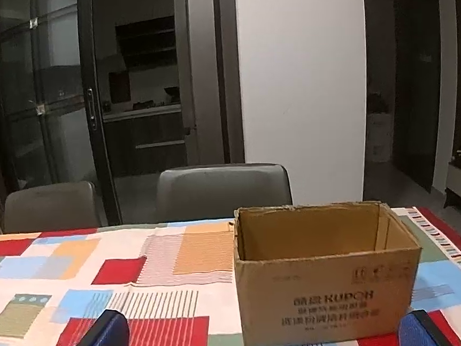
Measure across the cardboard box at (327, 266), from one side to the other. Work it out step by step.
Actual size ≈ 20.4 cm
Opposite edges: (324, 205), (331, 341)
Apparent size = √((331 − 324)² + (341 − 205)²) = 136 px
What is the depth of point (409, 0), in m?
2.543
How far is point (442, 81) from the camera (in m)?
2.366
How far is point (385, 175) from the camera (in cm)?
329.2
